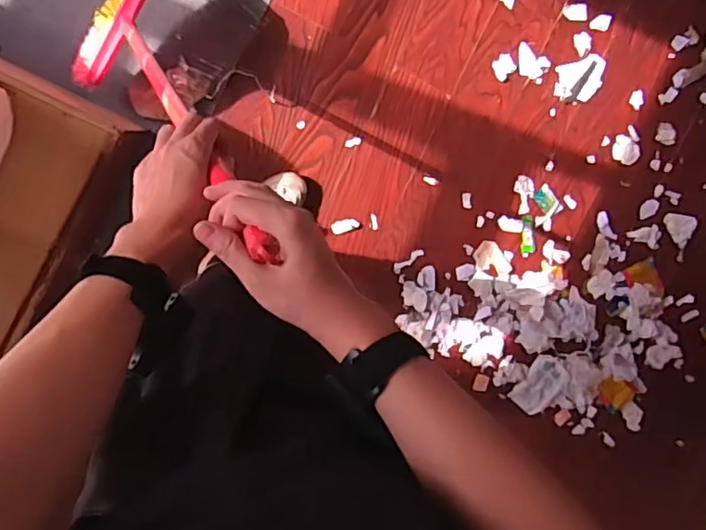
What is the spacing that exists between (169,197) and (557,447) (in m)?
1.377

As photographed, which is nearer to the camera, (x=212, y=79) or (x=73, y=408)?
(x=73, y=408)

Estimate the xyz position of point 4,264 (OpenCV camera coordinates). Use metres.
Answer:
(-0.632, -0.005, 1.113)

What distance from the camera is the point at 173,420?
443 mm

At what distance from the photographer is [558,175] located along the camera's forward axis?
141.6 cm

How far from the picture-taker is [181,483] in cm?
37.4

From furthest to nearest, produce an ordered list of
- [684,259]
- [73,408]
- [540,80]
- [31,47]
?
1. [684,259]
2. [540,80]
3. [31,47]
4. [73,408]

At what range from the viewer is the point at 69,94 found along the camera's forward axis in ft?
3.852

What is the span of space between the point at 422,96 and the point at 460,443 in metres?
1.082

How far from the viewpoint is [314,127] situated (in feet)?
4.294

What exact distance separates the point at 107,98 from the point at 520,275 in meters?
1.018

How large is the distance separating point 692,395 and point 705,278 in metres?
0.319

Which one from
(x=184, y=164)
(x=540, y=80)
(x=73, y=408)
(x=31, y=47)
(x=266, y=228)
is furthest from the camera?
(x=540, y=80)

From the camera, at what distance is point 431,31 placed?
1.294 metres

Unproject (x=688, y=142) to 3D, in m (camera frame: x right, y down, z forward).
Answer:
(0.859, -0.315, 1.445)

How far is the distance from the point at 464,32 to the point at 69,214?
0.914 m

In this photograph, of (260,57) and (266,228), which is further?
(260,57)

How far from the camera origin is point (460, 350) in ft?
4.849

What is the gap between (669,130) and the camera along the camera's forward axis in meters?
1.424

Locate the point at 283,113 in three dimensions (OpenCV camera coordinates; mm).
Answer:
(-152, -338, 1295)

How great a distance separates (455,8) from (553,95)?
0.311m

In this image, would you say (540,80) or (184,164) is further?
(540,80)

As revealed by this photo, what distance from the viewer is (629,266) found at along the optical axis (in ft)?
4.899
